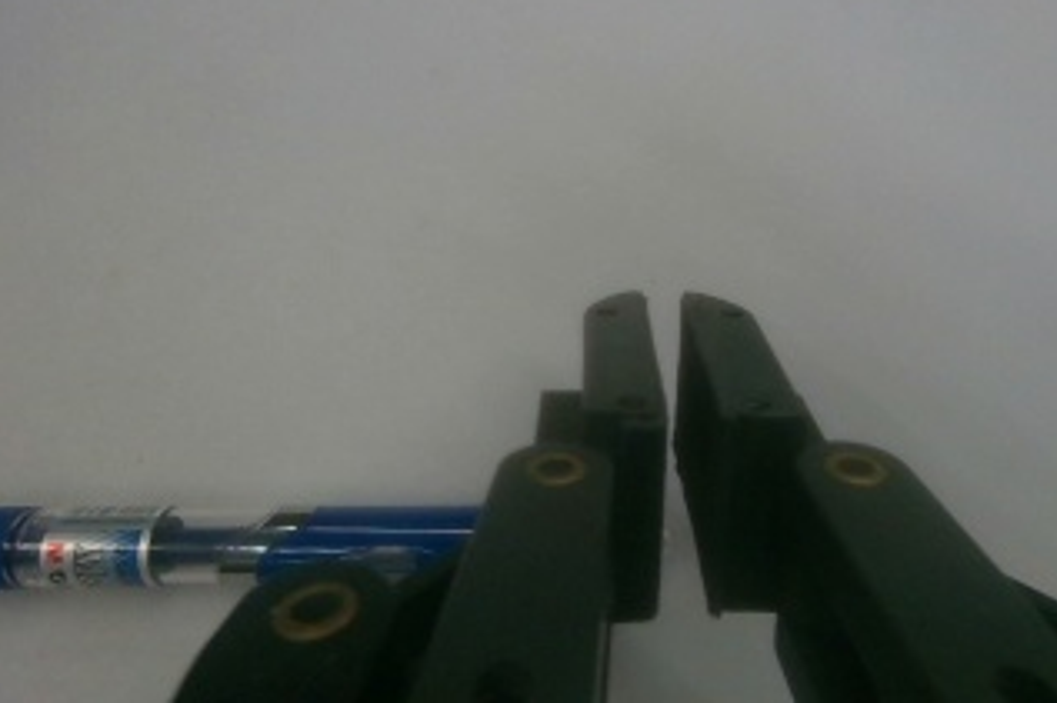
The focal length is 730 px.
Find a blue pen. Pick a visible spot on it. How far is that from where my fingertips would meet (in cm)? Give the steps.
Where the fingertips would meet: pixel (653, 345), depth ≈ 11.2 cm
Blue pen: pixel (88, 544), depth ≈ 11.0 cm
Ahead = object depth - fingertip depth = 11.0 - 11.2 = -0.2 cm
Right of the fingertips ≈ -8.7 cm
Down from the fingertips ≈ 3.1 cm
Straight-line distance = √(ahead² + right² + down²) = √((-0.2)² + (-8.7)² + 3.1²) = 9.2 cm
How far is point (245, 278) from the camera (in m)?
0.14
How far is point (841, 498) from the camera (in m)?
0.06
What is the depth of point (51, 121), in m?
0.16
